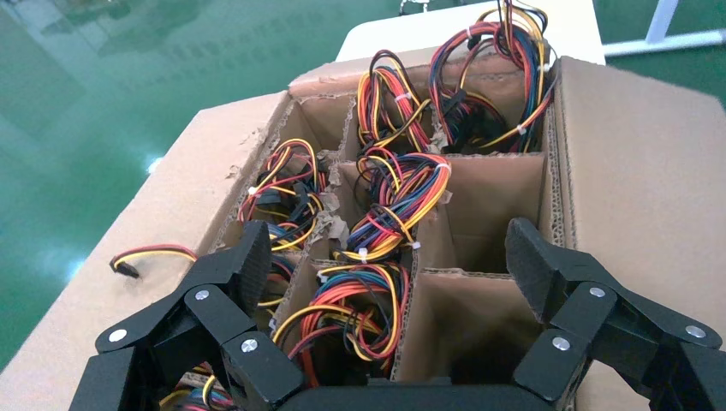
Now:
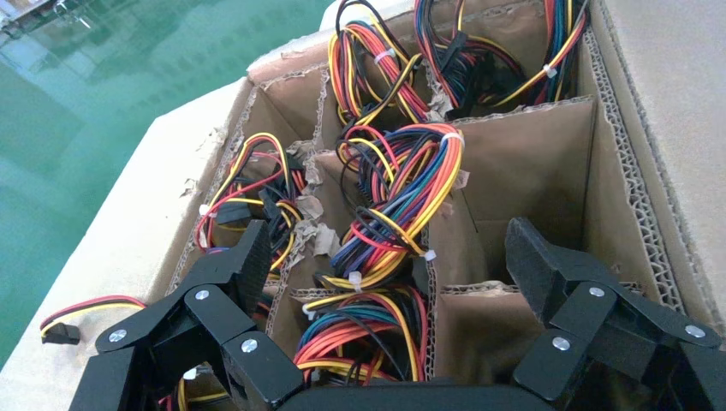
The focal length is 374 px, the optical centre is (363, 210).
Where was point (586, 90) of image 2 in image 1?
[544, 147]
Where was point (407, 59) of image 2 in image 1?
[420, 103]
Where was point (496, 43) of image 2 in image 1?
[489, 100]
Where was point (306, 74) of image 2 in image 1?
[336, 97]
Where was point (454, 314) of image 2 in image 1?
[427, 290]
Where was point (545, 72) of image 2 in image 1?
[518, 130]
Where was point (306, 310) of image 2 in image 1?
[320, 274]
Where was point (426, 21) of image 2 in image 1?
[438, 76]
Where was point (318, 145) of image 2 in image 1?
[341, 155]
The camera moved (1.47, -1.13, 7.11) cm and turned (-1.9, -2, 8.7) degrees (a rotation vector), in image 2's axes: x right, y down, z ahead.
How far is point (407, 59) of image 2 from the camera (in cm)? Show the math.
Match in image 1: (420, 103)
Lens distortion: small
With the camera's turn undone = (420, 103) rotated by (1.9, 2, -8.7) degrees = (416, 80)
Disparity in y = 80 - 59 = 21 px
Pixels from centre = 80 - 210 = -130 px
Depth = (focal length * move down - pixels from centre * move ahead) / disparity = (374 * (-1.13) - (-130) * 7.11) / 21 = (-422.62 - (-924.3)) / 21 = 501.68 / 21 = 23.9 cm
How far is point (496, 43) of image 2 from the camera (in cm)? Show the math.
Match in image 1: (489, 100)
Lens distortion: small
With the camera's turn undone = (489, 100) rotated by (1.9, 2, -8.7) degrees = (486, 66)
Disparity in y = 66 - 43 = 23 px
Pixels from centre = 66 - 210 = -144 px
Depth = (focal length * move down - pixels from centre * move ahead) / disparity = (374 * (-1.13) - (-144) * 7.11) / 23 = (-422.62 - (-1023.84)) / 23 = 601.22 / 23 = 26.1 cm
